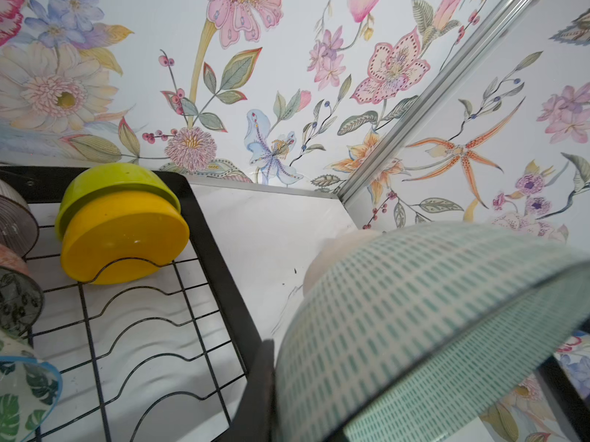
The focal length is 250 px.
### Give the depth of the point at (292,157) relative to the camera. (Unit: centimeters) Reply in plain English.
The point at (292,157) is at a depth of 58.9 centimeters.

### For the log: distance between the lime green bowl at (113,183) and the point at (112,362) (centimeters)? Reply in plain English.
As the crow flies, the lime green bowl at (113,183) to the point at (112,362) is 15.1 centimeters.

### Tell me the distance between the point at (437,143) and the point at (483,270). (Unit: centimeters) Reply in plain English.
The direct distance between the point at (437,143) and the point at (483,270) works out to 65.0 centimeters.

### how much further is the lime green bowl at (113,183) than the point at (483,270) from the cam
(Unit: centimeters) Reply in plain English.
With the point at (483,270) set to zero depth, the lime green bowl at (113,183) sits at 16.8 centimeters.

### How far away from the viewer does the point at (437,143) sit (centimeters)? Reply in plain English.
From where the picture was taken, the point at (437,143) is about 60.2 centimeters away.

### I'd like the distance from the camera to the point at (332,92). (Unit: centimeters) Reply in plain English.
The point at (332,92) appears at a camera distance of 49.9 centimeters.

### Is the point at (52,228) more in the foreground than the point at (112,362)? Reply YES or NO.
NO

